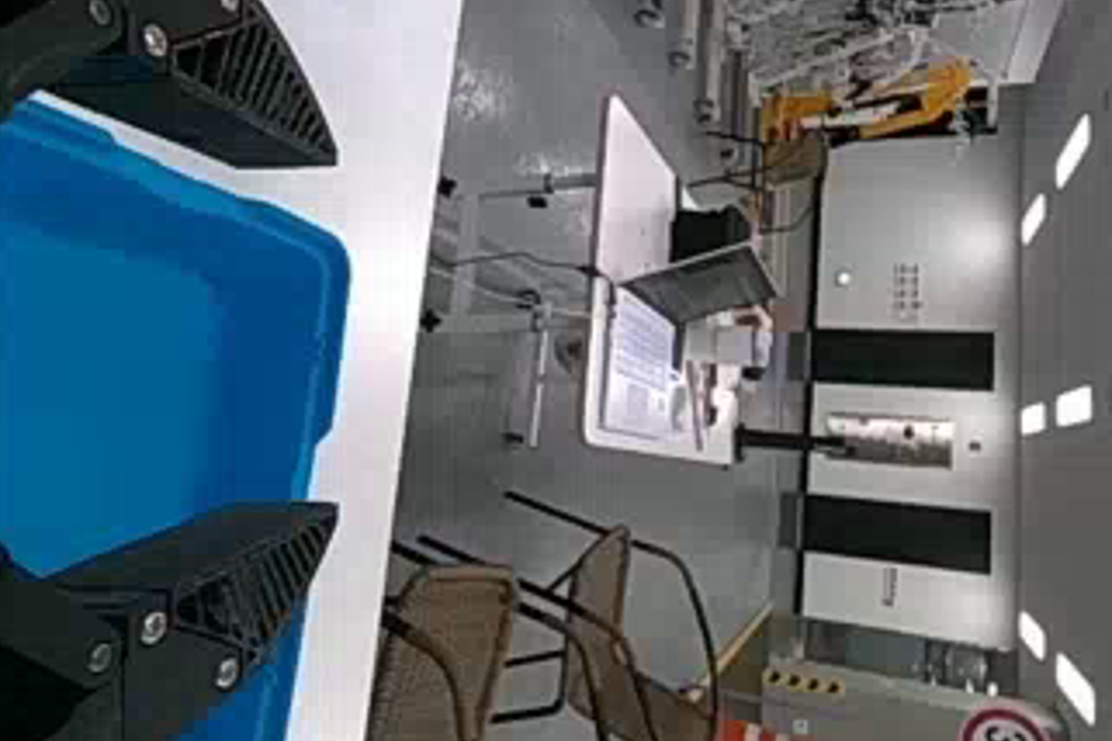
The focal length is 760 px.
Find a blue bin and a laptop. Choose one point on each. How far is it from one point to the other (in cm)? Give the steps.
Blue bin: at (157, 289), depth ≈ 43.1 cm
Laptop: at (718, 282), depth ≈ 135.2 cm
Offset across the image ≈ 48.1 cm
Depth offset = 135.2 - 43.1 = 92.1 cm
Total distance = sqrt(offset across the image^2 + depth offset^2) = sqrt(48.1^2 + 92.1^2) = 103.9 cm
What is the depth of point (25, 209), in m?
0.357
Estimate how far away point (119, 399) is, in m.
0.408
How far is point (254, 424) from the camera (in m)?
0.449
